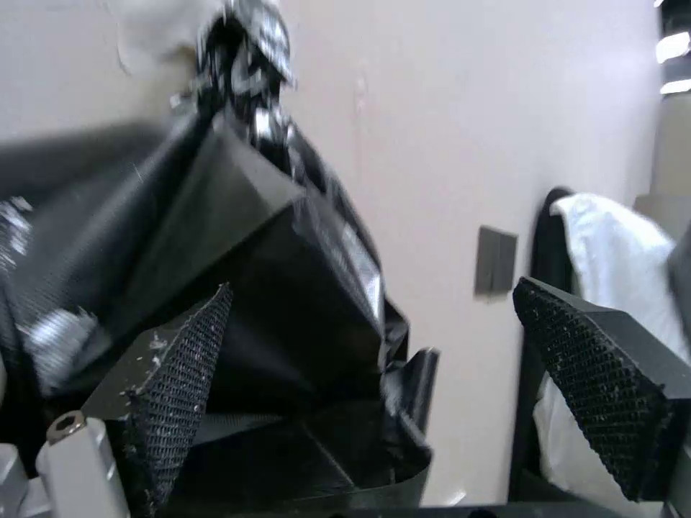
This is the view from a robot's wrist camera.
Does the spot at pixel <491, 449> fall at a range of less than 1000 millimetres from the camera? Yes or no?
Yes.
Give me the depth of the spot at pixel <511, 474>. Measure in mm.
606 millimetres.
In this picture, how far from the camera is the spot at pixel <494, 426> (mm)?
622 millimetres.
I want to know how far the spot at pixel <511, 474> is from the spot at pixel <494, 426>. Measure in mm.
65 millimetres.
